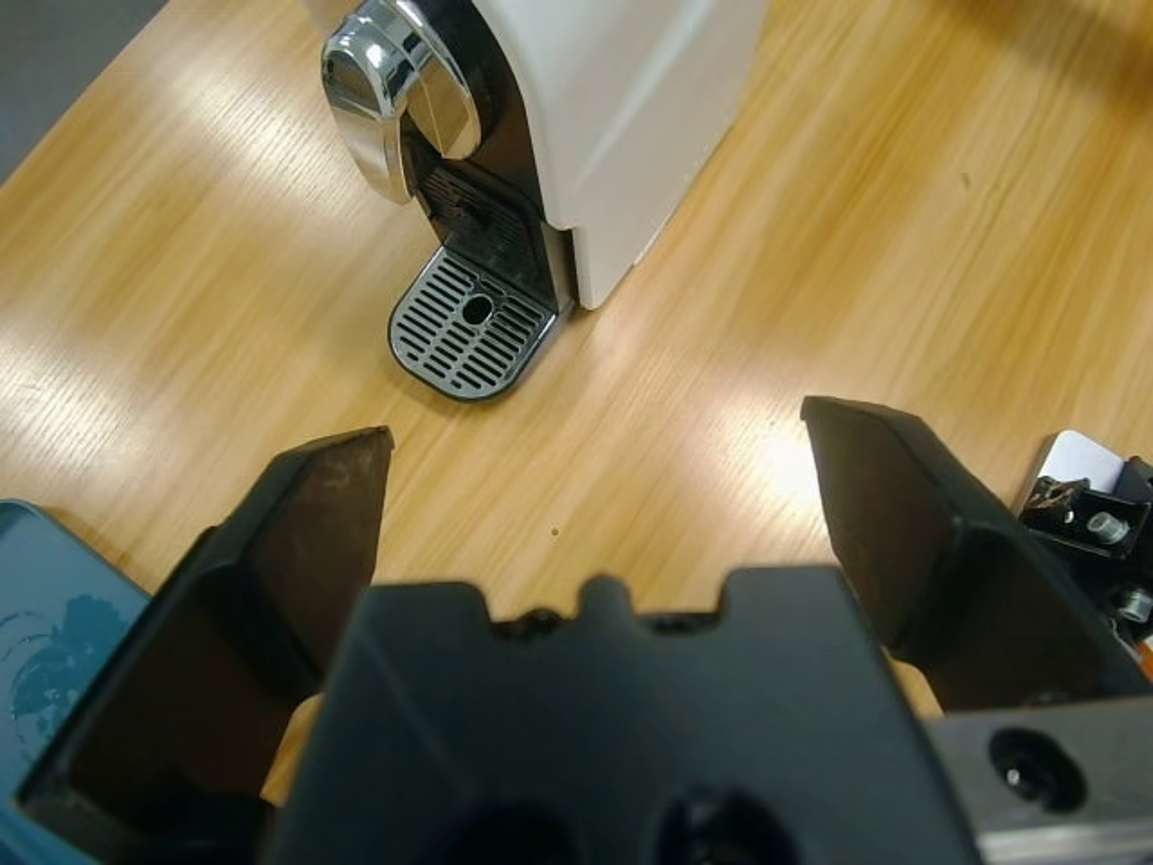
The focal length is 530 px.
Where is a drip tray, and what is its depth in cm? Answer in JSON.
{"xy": [465, 332], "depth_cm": 31.1}
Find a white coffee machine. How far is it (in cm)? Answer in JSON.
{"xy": [550, 127], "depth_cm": 17.4}
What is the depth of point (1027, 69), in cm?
36.3
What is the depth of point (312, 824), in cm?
4.0
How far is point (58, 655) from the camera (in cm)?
30.6
